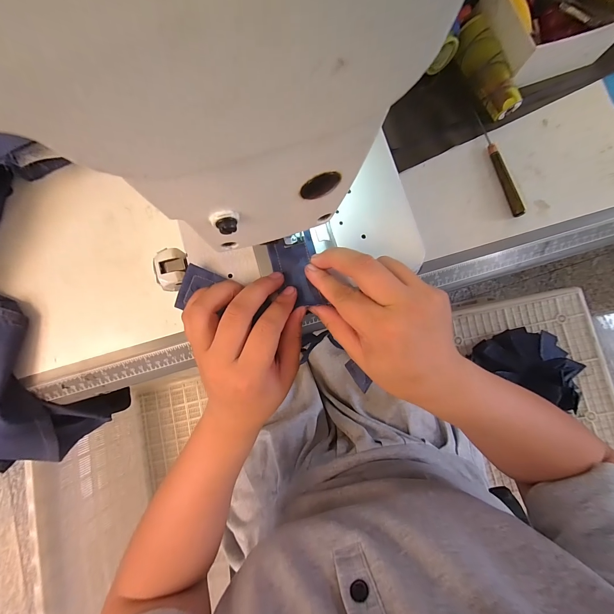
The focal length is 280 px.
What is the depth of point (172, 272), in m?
0.231
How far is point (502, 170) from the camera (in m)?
0.336
